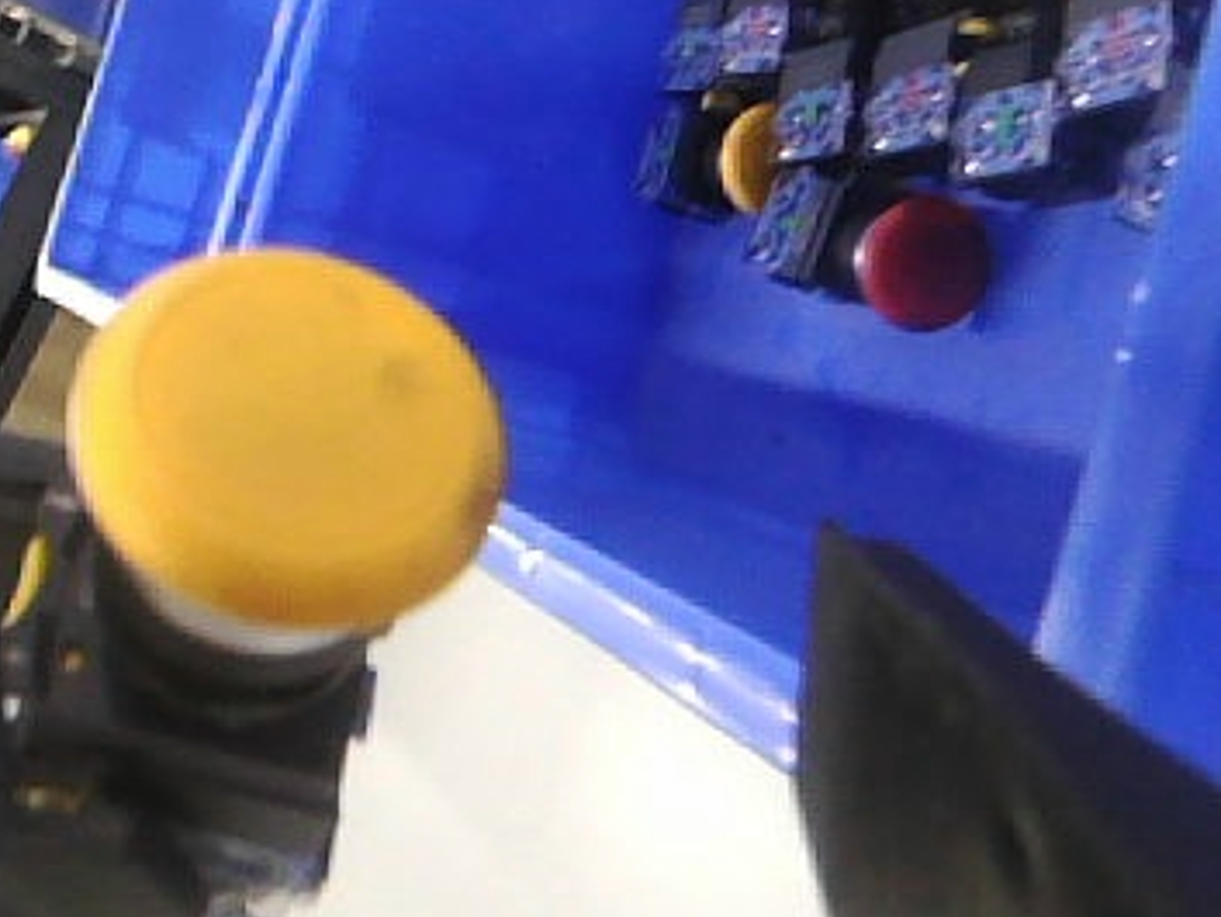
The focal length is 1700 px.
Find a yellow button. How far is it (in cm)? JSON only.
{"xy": [288, 448], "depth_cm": 14.8}
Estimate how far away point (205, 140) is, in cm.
107.5
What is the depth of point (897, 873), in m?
0.099
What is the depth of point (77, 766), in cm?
17.4
